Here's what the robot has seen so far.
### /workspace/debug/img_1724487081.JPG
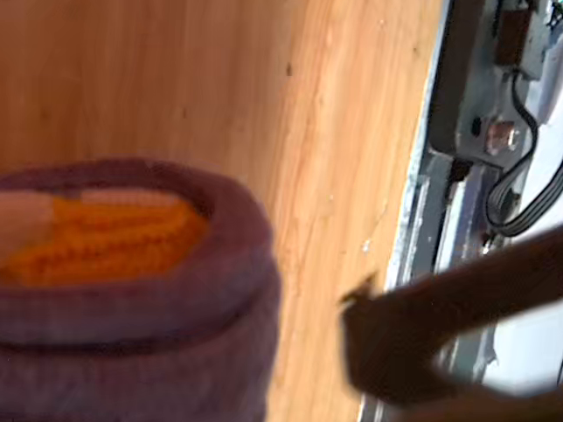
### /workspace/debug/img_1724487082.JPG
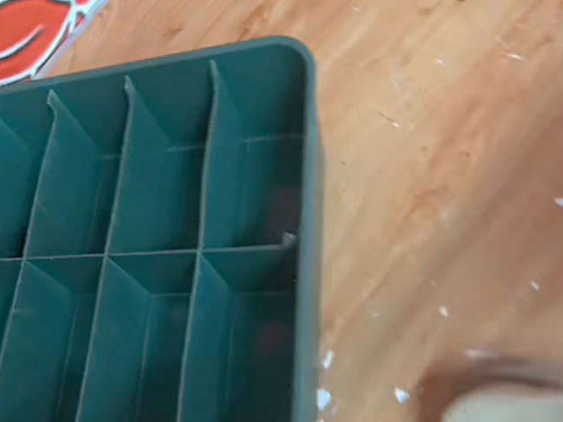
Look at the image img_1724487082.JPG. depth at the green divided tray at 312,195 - 30.6 cm
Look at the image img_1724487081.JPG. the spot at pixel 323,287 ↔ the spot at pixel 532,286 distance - 6.7 cm
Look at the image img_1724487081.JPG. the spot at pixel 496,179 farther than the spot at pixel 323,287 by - 9.2 cm
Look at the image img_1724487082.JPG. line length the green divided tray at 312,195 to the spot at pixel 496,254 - 11.7 cm
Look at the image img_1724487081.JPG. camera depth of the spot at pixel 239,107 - 11.7 cm
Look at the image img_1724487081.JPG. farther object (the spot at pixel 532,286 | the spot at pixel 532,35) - The spot at pixel 532,35
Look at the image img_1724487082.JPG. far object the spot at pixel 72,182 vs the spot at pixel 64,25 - The spot at pixel 64,25
